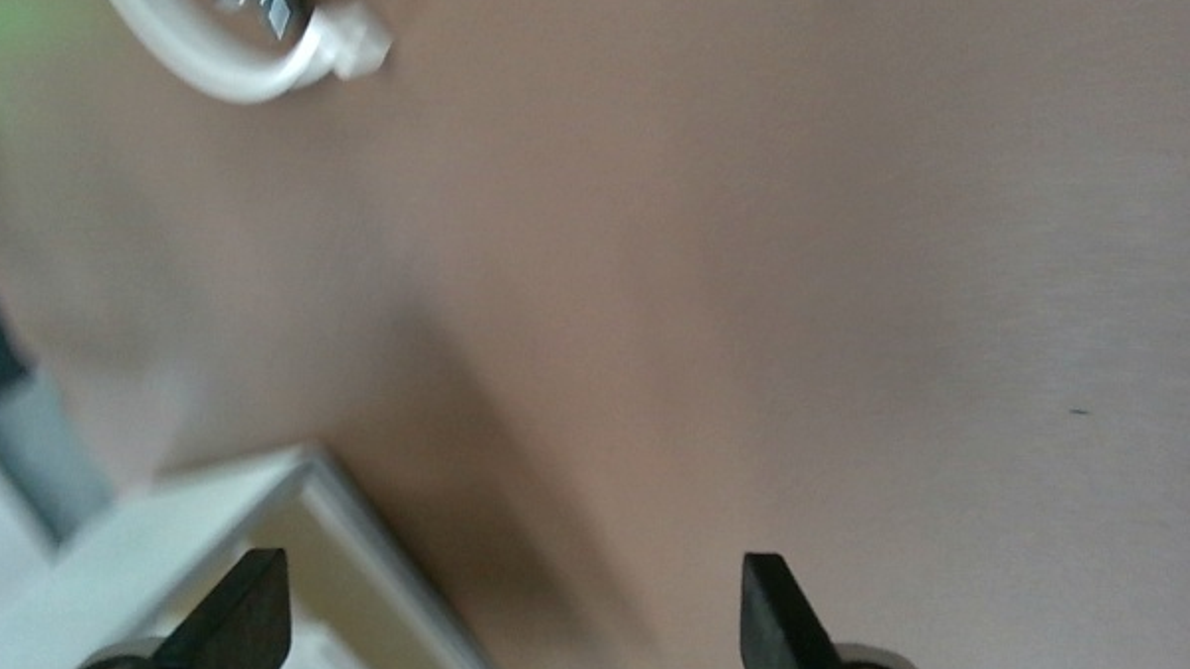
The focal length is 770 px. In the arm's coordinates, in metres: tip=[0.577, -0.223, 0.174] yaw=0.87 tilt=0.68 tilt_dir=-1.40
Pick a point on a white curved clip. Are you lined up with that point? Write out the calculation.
White curved clip: at (347, 42)
Spot straight below the gripper: (747, 230)
Error right in the picture ≈ -0.171 m
Error up in the picture ≈ 0.056 m
Picture right, in the arm's axes = (cos(yaw), sin(yaw)) = (cos(0.87), sin(0.87)) = (0.645, 0.764)
Picture up, in the arm's axes = (-sin(yaw), cos(yaw)) = (-0.764, 0.645)
Move = error right × picture right + error up × picture up = -0.171 × (0.645, 0.764) + 0.056 × (-0.764, 0.645) = (-0.153, -0.095) m
Goal = tip + move = (0.577, -0.223) + (-0.153, -0.095) = (0.424, -0.318) m
Length of the move = √((-0.153)² + (-0.095)²) = 0.180 m
Lined up (within 0.02 m)? 0.180 ≥ 0.02, so no
